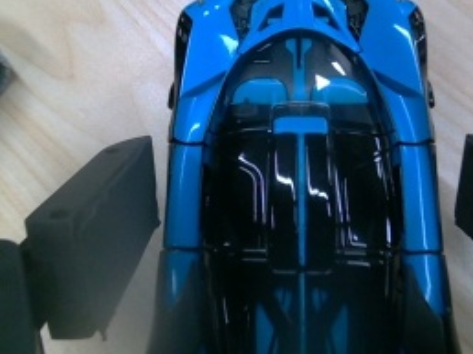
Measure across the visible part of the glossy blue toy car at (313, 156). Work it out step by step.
Physical size ≈ 6.1 cm
Edge pixels: (171, 156), (433, 156)
Size in the image = 433 - 171 = 262 px
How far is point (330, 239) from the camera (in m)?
0.07
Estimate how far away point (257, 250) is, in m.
0.07
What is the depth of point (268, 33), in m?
0.11
